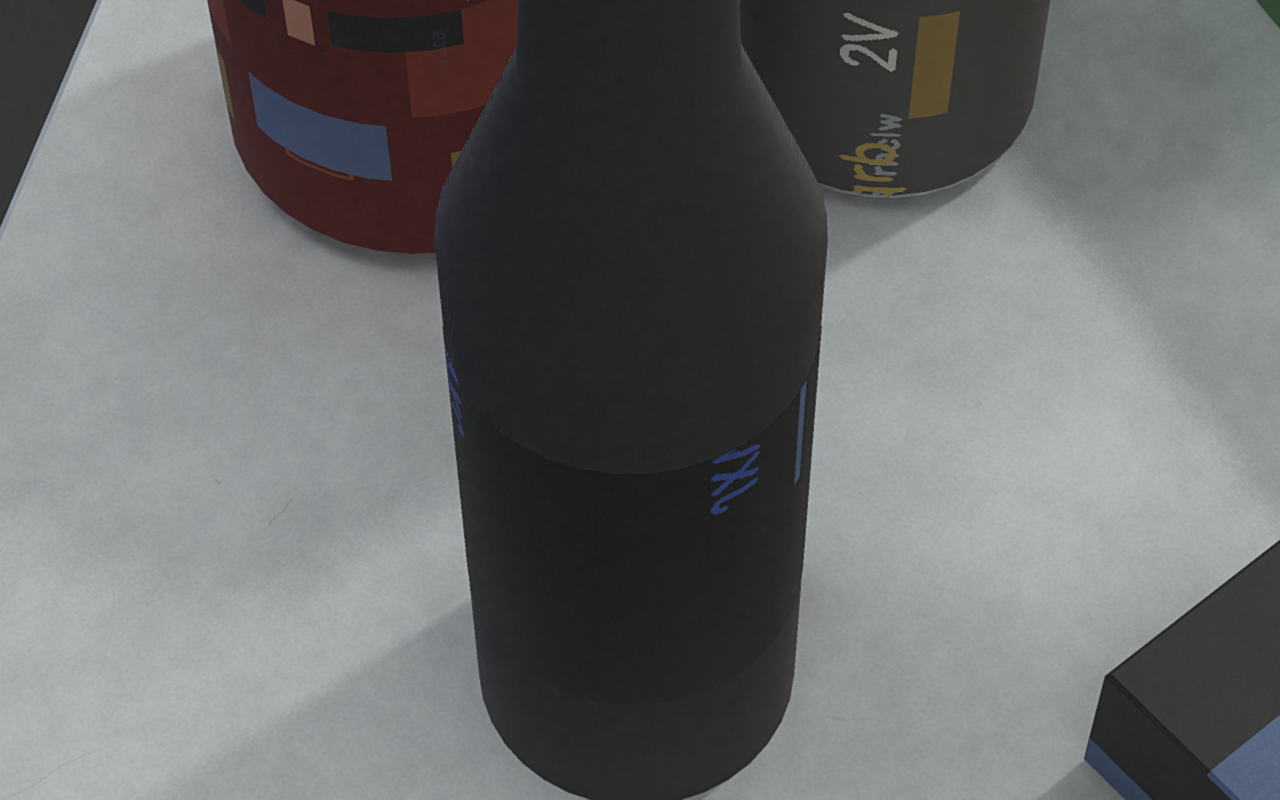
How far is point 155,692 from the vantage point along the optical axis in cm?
57.8

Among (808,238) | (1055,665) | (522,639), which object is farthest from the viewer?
(1055,665)

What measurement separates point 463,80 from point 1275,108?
18.4 centimetres

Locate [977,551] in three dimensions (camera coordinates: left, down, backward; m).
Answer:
(-0.066, 0.029, -0.594)

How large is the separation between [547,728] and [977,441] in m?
0.115

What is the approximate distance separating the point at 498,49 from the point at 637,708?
13.2 cm

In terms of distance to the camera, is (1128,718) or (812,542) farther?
(812,542)

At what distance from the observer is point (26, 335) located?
0.623m

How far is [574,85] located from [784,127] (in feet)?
0.156

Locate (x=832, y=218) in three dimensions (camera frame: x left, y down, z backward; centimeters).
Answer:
(-4.0, -3.8, -63.9)

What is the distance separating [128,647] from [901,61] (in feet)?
0.617

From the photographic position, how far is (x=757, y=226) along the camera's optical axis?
44.2 centimetres

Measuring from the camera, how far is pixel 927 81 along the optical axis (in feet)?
1.987

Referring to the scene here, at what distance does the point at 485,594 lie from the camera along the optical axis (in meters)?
0.528

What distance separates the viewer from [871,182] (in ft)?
2.074

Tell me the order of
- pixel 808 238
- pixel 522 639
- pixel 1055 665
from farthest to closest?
pixel 1055 665 > pixel 522 639 > pixel 808 238

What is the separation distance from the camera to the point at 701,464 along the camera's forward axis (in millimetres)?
469

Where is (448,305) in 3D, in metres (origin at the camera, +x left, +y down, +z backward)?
(0.029, -0.014, -0.463)

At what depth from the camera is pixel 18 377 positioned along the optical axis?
2.026 feet

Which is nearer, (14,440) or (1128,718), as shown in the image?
(1128,718)

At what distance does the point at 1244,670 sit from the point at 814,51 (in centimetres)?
15.2

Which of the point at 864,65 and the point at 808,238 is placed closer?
the point at 808,238

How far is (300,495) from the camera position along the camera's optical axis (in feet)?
1.974
